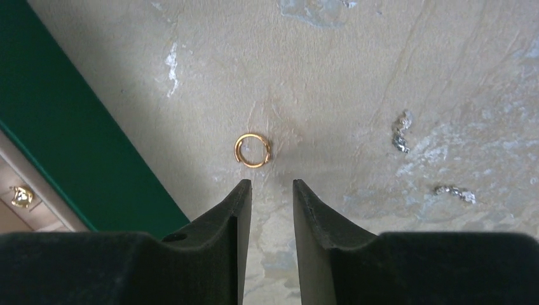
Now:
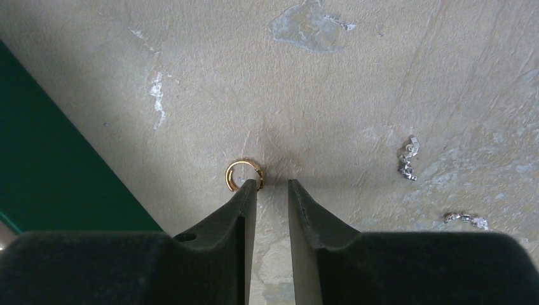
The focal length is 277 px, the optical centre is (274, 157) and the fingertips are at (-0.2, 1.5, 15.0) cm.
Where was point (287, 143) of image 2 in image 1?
[290, 114]
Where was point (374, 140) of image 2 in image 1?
[370, 112]
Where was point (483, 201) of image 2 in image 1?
[471, 176]
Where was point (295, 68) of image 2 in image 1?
[300, 42]
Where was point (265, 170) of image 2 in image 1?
[268, 139]
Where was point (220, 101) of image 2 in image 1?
[229, 71]
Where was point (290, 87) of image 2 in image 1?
[294, 60]
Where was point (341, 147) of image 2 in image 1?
[339, 118]
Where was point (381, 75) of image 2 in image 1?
[379, 51]
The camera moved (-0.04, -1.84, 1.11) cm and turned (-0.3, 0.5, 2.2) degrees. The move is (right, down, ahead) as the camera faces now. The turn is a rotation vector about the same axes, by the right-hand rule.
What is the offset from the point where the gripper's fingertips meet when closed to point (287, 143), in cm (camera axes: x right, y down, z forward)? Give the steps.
In image 1: (290, 114)
Lens distortion: small
Without the rotation = (290, 114) rotated by (0.3, -0.5, -2.2) degrees = (286, 112)
Shift in y = 112 − 143 = -31 px
Pixels from centre = 112 − 157 = -45 px
Depth = (focal length × move down − pixels from centre × move ahead) / shift = (277 × (-1.84) − (-45) × 1.11) / (-31) = (-509.68 − (-49.95)) / (-31) = -459.73 / (-31) = 14.8 cm
Right of the camera = (x − centre x) × depth / focal length = (287 − 274) × 14.8 / 277 = 0.7 cm
Down from the camera = (y − centre y) × depth / focal length = (143 − 157) × 14.8 / 277 = -0.7 cm
Offset = (right, down, depth) − fingertips = (0.7, -0.7, 14.8) − (-0.2, 1.5, 15.0) = (0.9, -2.2, -0.2) cm
If I closed now, would that point be between the fingertips? no
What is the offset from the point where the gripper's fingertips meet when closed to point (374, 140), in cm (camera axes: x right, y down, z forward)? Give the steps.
In image 1: (370, 112)
Lens distortion: small
Without the rotation = (370, 112) rotated by (0.3, -0.5, -2.2) degrees = (366, 107)
Shift in y = 107 − 140 = -33 px
Pixels from centre = 107 − 157 = -50 px
Depth = (focal length × move down − pixels from centre × move ahead) / shift = (277 × (-1.84) − (-50) × 1.11) / (-33) = (-509.68 − (-55.5)) / (-33) = -454.18 / (-33) = 13.8 cm
Right of the camera = (x − centre x) × depth / focal length = (374 − 274) × 13.8 / 277 = 5.0 cm
Down from the camera = (y − centre y) × depth / focal length = (140 − 157) × 13.8 / 277 = -0.8 cm
Offset = (right, down, depth) − fingertips = (5.0, -0.8, 13.8) − (-0.2, 1.5, 15.0) = (5.2, -2.3, -1.2) cm
If I closed now, would that point be between the fingertips? no
